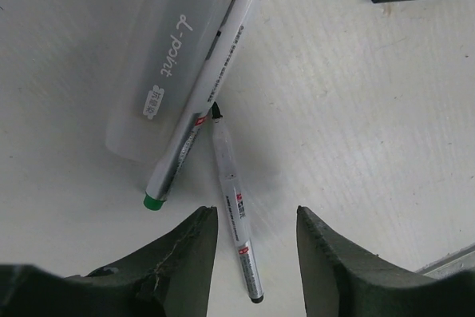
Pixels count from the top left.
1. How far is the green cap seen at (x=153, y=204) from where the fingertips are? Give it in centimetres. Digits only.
4.8
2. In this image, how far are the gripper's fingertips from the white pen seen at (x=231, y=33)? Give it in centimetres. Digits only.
7.9
